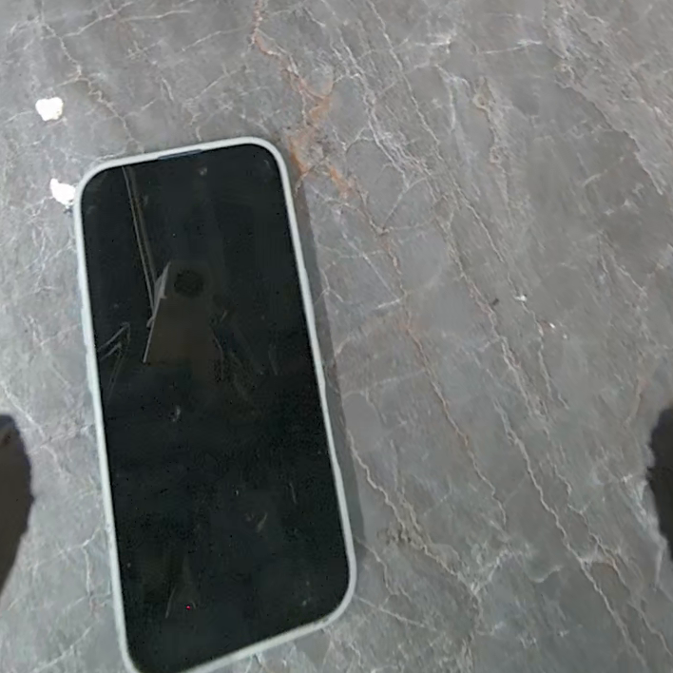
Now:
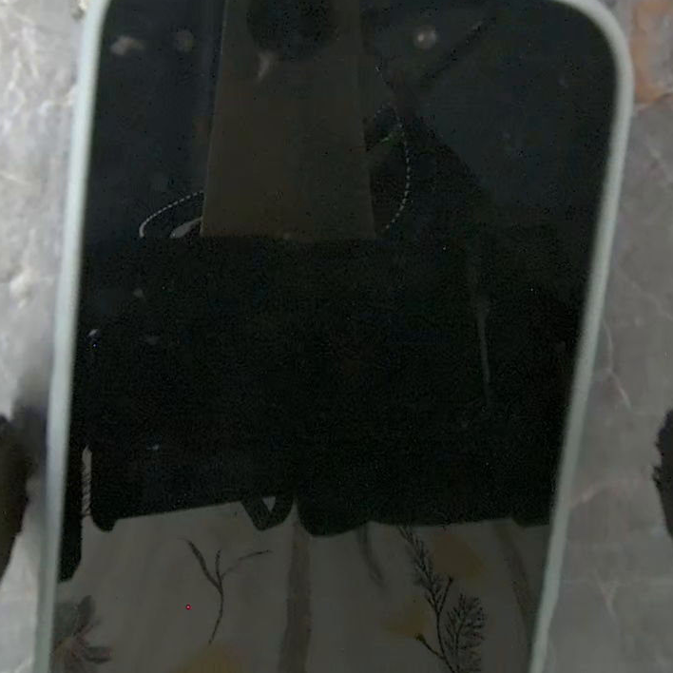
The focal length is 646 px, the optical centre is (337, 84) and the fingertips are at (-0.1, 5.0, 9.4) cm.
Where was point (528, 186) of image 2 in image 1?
[261, 213]
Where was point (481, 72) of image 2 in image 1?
[230, 176]
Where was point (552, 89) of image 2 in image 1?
[260, 175]
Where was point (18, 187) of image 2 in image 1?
[52, 291]
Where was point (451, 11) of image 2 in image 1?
[210, 159]
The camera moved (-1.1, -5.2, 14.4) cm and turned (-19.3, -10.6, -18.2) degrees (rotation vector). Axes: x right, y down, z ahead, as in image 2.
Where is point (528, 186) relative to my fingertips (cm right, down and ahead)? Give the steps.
Match in image 1: (261, 213)
Lens distortion: small
Corrected for the turn = (261, 213) rotated by (19.3, 10.6, 18.2) degrees = (379, -15)
Disparity in y = -15 - 186 = -201 px
Pixels from centre = -15 - 84 = -99 px
Depth = (focal length * move down - pixels from centre * move ahead) / disparity = (646 * (-5.2) - (-99) * 14.4) / (-201) = (-3359.2 - (-1425.6)) / (-201) = -1933.6 / (-201) = 9.6 cm
Right of the camera = (x - centre x) * depth / focal length = (528 - 337) * 9.6 / 646 = 2.8 cm
Down from the camera = (y - centre y) * depth / focal length = (186 - 84) * 9.6 / 646 = 1.5 cm
Offset = (right, down, depth) - fingertips = (2.8, 1.5, 9.6) - (-0.1, 5.0, 9.4) = (2.9, -3.5, 0.2) cm
Between the fingers? no
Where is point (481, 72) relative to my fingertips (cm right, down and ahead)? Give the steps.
Match in image 1: (230, 176)
Lens distortion: small, but non-square pixels can throw off triangulation
Depth by eye: about 9.0 cm
Right of the camera = (x - centre x) * depth / focal length = (481 - 337) * 9.0 / 646 = 2.0 cm
Down from the camera = (y - centre y) * depth / focal length = (72 - 84) * 9.0 / 646 = -0.2 cm
Offset = (right, down, depth) - fingertips = (2.0, -0.2, 9.0) - (-0.1, 5.0, 9.4) = (2.1, -5.2, -0.4) cm
Between the fingers? no
